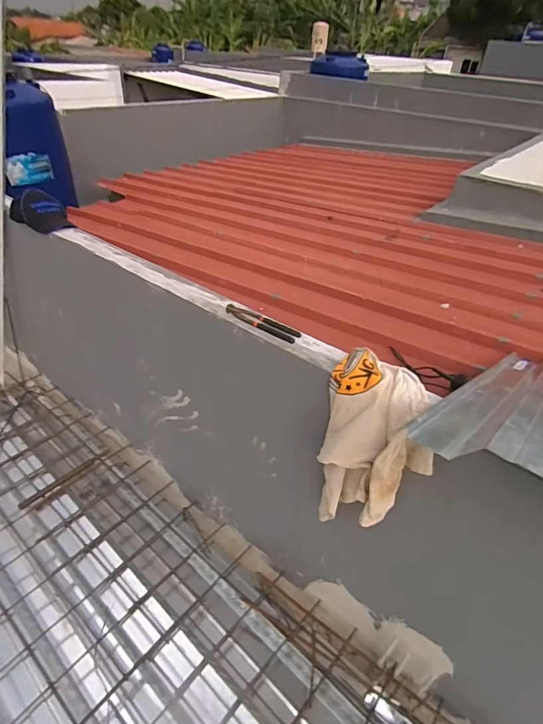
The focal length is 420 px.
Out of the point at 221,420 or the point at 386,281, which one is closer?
the point at 221,420

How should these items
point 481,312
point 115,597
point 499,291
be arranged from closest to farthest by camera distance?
point 115,597, point 481,312, point 499,291

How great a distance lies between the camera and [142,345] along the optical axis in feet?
5.19

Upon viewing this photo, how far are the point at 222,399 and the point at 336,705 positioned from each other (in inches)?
43.06

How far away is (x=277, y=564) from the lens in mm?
1630

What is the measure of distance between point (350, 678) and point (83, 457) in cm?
156.2

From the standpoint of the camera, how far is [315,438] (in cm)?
134.9

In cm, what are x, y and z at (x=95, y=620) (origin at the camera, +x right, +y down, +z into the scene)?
(-64.5, 95.0, 153.3)

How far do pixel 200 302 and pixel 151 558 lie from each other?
1235mm

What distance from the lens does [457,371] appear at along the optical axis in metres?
1.46

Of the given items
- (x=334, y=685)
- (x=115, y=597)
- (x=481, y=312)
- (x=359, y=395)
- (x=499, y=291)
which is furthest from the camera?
(x=499, y=291)

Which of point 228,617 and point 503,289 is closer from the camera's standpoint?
point 228,617

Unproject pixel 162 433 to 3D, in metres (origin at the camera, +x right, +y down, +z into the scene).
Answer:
(-0.483, 0.318, 1.857)

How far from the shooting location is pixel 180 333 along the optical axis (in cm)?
149.7

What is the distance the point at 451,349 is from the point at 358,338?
37.3cm

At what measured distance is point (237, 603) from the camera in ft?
5.28

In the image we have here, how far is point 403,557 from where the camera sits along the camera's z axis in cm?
136.1

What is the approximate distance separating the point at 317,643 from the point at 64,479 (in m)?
1.31

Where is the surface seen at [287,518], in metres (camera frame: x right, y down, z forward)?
(0.057, 0.575, 1.535)

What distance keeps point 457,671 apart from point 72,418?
2091mm

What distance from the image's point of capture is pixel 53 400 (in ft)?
7.95

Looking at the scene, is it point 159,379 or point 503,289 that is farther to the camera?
point 503,289

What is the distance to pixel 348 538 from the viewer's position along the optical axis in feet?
4.58
